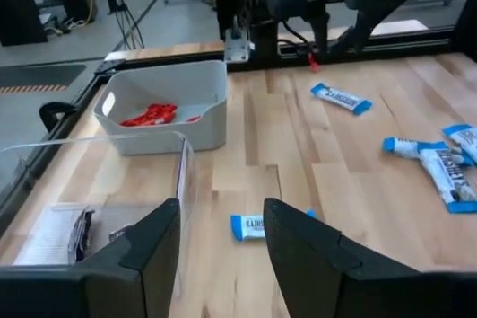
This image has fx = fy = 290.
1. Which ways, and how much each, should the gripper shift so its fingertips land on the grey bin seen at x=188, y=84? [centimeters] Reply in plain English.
To touch the grey bin, the robot must shift its gripper 2.5cm left, 0.4cm up and 42.1cm forward.
